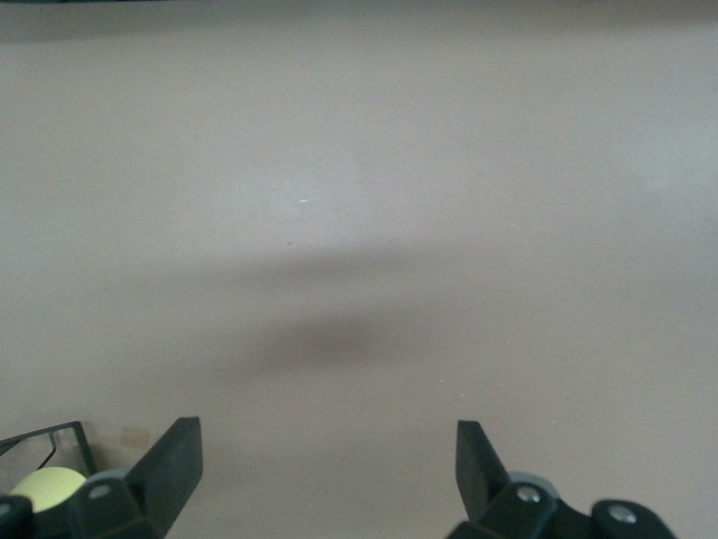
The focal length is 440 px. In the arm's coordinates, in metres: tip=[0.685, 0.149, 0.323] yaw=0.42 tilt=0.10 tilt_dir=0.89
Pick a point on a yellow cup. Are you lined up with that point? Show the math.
Yellow cup: pixel (45, 489)
Going straight down, the gripper lands at: (324, 303)
Gap right in the picture ≈ -0.262 m
Gap up in the picture ≈ -0.155 m
Picture right, in the arm's axes = (cos(yaw), sin(yaw)) = (cos(0.42), sin(0.42)) = (0.913, 0.408)
Picture up, in the arm's axes = (-sin(yaw), cos(yaw)) = (-0.408, 0.913)
Move = gap right * picture right + gap up * picture up = -0.262 * (0.913, 0.408) + (-0.155) * (-0.408, 0.913) = (-0.176, -0.248) m
Target = tip + move = (0.685, 0.149) + (-0.176, -0.248) = (0.509, -0.099) m
Length of the move = sqrt((-0.176)^2 + (-0.248)^2) = 0.304 m
Lined up (within 0.02 m)? 0.304 >= 0.02, so no
